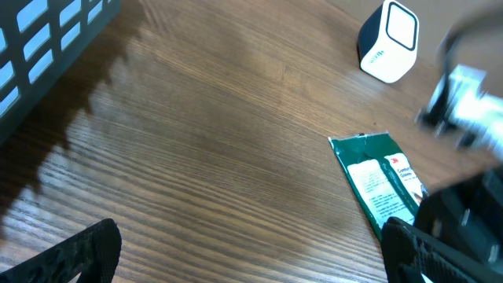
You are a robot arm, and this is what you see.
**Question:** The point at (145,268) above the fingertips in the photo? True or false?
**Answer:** False

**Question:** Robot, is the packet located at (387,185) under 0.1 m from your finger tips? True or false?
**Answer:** False

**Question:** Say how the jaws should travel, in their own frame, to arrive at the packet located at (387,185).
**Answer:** 0.177 m to the right, 0.125 m down, 0.204 m forward

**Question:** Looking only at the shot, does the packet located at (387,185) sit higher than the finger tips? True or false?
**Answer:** True

